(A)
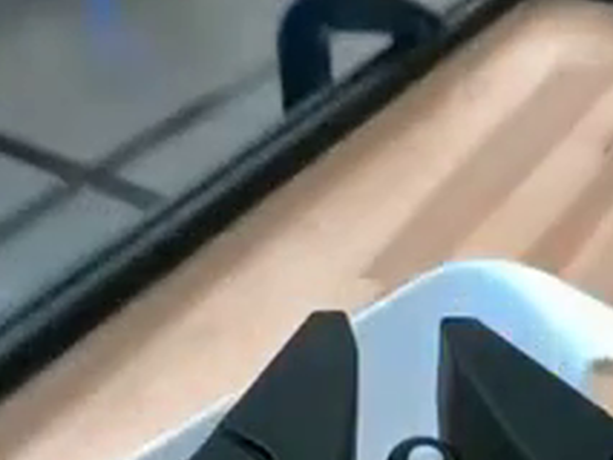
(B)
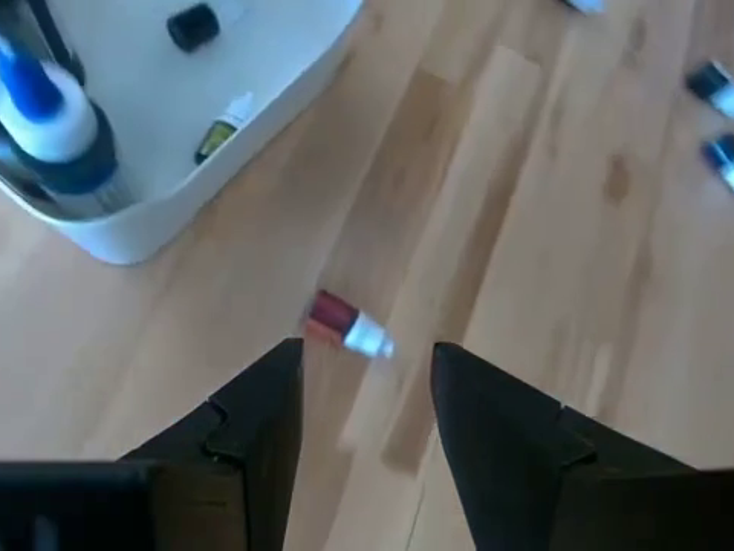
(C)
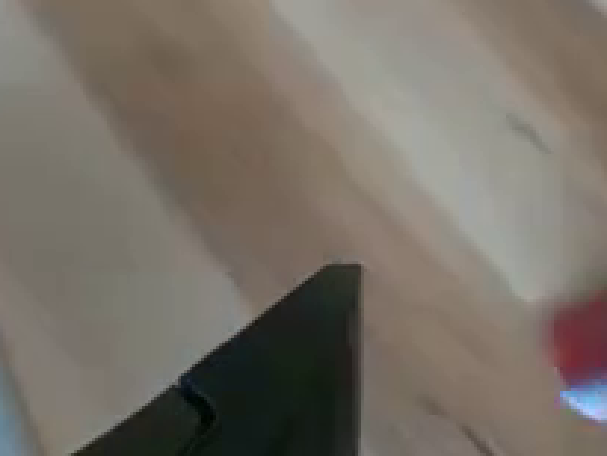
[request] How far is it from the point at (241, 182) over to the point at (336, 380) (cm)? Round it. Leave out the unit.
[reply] 11
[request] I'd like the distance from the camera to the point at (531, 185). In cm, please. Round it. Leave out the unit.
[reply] 16
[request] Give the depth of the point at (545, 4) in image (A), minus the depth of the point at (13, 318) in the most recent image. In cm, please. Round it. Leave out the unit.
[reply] 39
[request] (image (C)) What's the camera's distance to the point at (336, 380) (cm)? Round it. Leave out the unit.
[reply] 8
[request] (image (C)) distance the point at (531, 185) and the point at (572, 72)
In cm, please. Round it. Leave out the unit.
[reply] 2
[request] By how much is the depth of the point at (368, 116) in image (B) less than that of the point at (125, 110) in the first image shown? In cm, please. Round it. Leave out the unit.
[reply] 225
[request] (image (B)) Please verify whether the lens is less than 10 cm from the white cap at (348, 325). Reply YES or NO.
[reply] NO.
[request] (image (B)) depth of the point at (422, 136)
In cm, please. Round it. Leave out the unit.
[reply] 31
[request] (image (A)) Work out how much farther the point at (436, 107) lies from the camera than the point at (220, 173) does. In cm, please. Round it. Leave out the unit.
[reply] 7
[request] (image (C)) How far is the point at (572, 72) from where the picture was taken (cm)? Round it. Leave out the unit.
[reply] 16
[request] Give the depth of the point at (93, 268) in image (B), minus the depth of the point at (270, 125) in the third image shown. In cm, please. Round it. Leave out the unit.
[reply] 5
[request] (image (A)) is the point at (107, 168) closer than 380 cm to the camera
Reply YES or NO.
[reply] YES.
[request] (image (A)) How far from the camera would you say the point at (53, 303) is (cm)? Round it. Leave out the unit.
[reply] 36
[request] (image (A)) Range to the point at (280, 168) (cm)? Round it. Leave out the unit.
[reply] 45
